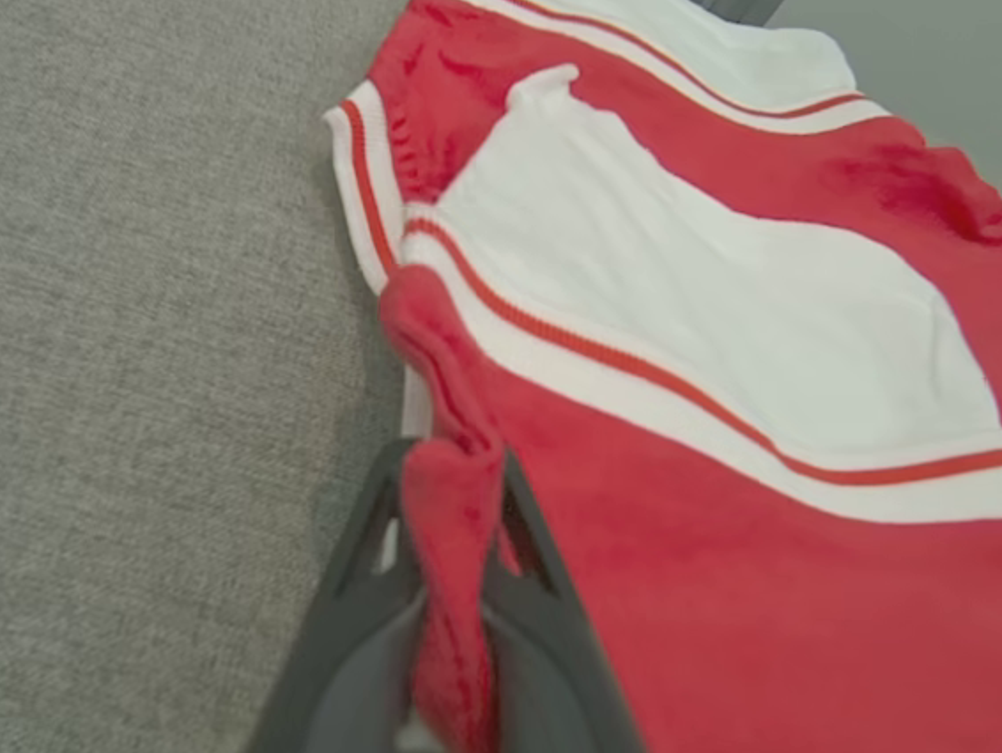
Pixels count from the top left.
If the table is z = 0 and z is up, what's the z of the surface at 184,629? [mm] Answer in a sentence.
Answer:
It's 0 mm up.
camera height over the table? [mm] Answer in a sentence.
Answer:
It's 137 mm up.
